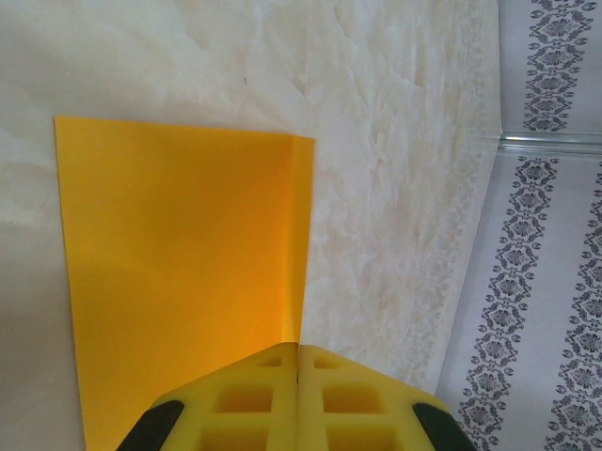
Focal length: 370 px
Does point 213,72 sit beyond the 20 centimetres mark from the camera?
no
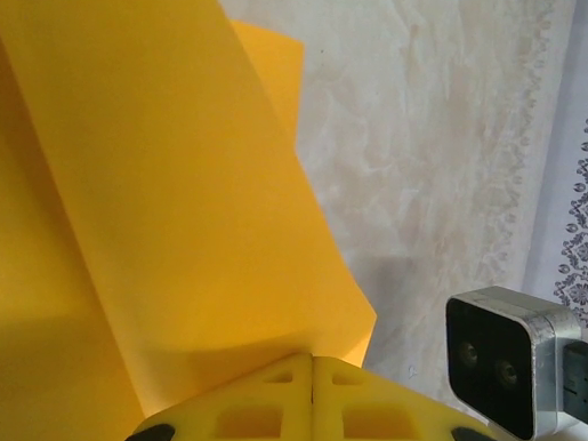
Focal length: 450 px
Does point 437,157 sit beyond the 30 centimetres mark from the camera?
no
